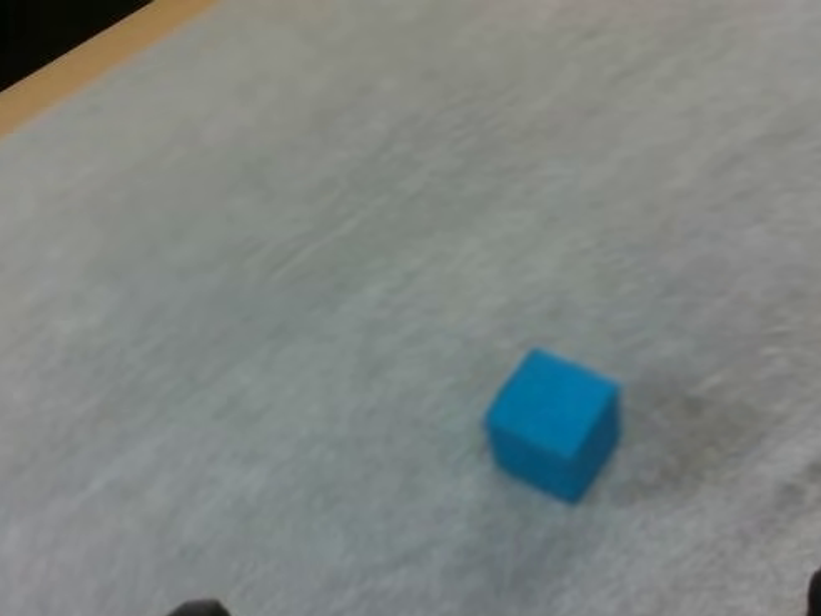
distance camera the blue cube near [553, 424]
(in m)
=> 0.346
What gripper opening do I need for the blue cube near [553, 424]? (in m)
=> 0.048
